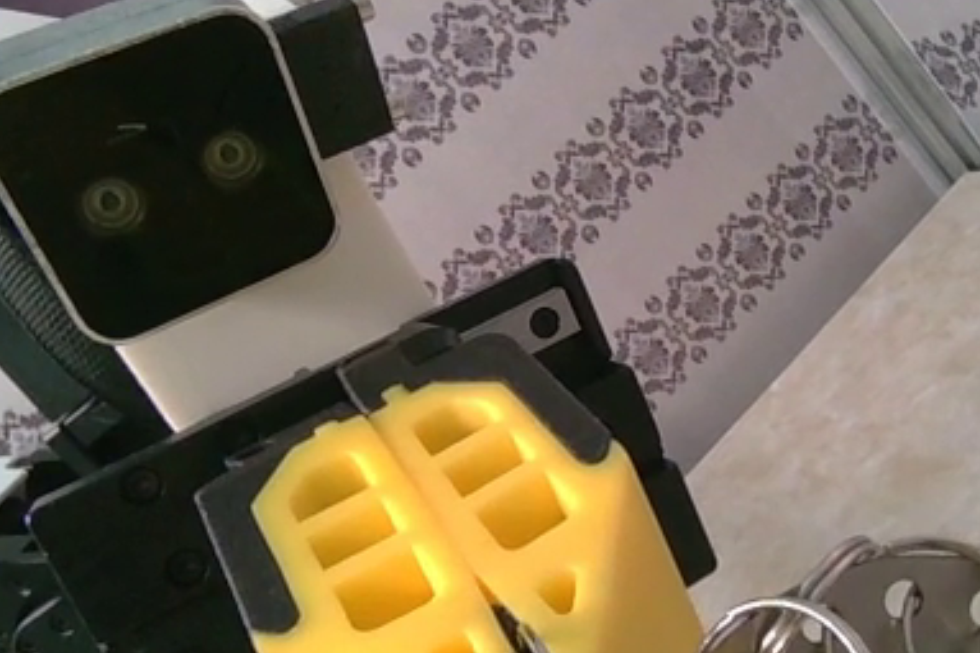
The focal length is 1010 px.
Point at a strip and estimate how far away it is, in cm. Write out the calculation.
Position in the image: (807, 195)
Edges: (727, 220), (783, 276)
Apparent size = √((783 − 727)² + (276 − 220)²) = 79 px
Real size ≈ 6.7 cm
Distance from the camera = focal length × real size / apparent size = 1010 × 6.7 / 79 = 85.7 cm
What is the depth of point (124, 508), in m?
0.16
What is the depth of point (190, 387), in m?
0.17
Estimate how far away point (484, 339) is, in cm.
15.9
